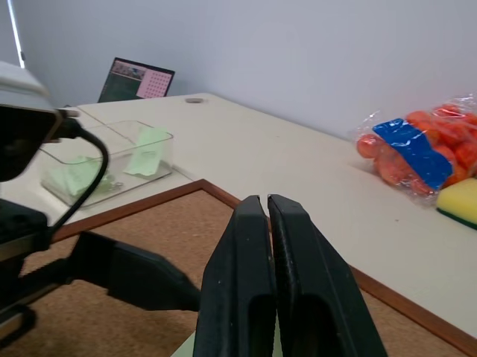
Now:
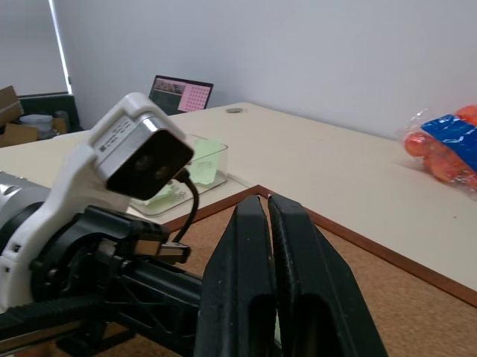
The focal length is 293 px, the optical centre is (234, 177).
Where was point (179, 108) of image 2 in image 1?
[138, 94]
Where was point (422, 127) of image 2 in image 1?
[373, 129]
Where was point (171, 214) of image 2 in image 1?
[102, 206]
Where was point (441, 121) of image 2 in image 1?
[391, 124]
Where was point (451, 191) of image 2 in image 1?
[396, 194]
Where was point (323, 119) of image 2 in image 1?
[282, 115]
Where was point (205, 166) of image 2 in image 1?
[148, 156]
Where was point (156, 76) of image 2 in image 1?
[116, 59]
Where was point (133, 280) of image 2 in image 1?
on the gripper
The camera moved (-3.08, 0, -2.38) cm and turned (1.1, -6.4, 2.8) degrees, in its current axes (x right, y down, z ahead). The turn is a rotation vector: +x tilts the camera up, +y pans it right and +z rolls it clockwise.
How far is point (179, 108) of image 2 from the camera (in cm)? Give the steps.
Match in image 1: (138, 94)
Lens distortion: small
Corrected for the turn = (138, 94) rotated by (-1.1, 6.4, -2.8) degrees = (170, 106)
Parallax in x = 170 - 179 = -9 px, too small to triangulate
Estimated depth: about 105.8 cm
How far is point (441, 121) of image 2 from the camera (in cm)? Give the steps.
Match in image 1: (391, 124)
Lens distortion: small
Corrected for the turn = (391, 124) rotated by (-1.1, 6.4, -2.8) degrees = (432, 117)
Parallax in x = 432 - 441 = -9 px, too small to triangulate
Estimated depth: about 43.6 cm
